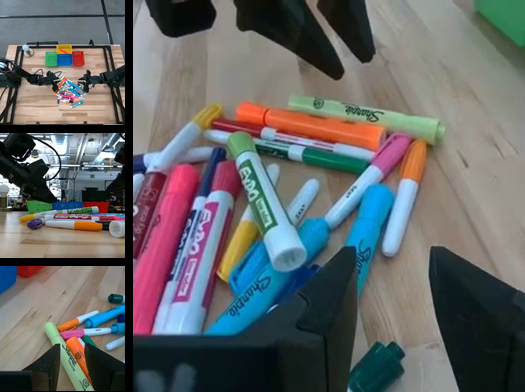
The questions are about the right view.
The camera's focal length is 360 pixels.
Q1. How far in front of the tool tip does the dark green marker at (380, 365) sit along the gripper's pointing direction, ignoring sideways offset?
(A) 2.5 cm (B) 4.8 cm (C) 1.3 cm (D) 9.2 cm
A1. (A)

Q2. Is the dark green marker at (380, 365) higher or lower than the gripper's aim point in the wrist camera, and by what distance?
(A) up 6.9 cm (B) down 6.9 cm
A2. (B)

